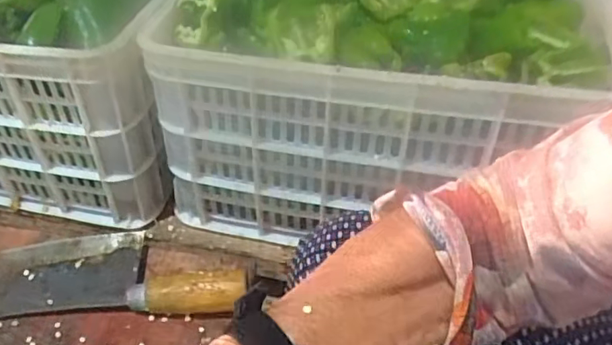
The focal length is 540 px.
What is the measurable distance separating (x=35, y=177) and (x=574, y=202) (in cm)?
68.0

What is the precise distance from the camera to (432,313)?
0.30m

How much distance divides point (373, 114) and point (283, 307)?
0.32m

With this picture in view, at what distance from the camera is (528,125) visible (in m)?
0.53

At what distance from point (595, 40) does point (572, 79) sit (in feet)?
0.28

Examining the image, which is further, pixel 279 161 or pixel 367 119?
pixel 279 161

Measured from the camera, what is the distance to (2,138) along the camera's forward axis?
674mm

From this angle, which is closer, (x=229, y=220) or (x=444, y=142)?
(x=444, y=142)

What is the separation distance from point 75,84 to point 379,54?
339 mm

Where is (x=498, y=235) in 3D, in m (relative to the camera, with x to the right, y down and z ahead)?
(0.099, 0.031, 0.296)

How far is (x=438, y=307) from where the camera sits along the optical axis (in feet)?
0.99

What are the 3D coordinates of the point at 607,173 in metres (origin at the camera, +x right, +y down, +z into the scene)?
(0.130, 0.000, 0.251)

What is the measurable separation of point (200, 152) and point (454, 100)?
30.6cm

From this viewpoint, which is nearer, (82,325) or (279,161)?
(82,325)

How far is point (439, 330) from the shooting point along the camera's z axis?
0.30 m

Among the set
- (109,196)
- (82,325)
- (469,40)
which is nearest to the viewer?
(82,325)

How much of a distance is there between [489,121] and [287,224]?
297 millimetres

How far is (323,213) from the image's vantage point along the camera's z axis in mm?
684

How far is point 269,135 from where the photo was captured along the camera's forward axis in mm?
607

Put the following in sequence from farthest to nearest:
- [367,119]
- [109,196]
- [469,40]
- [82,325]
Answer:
[109,196]
[469,40]
[367,119]
[82,325]

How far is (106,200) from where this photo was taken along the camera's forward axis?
0.72m

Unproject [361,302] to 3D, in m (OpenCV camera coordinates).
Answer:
(0.026, 0.064, 0.279)

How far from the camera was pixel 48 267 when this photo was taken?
477 mm
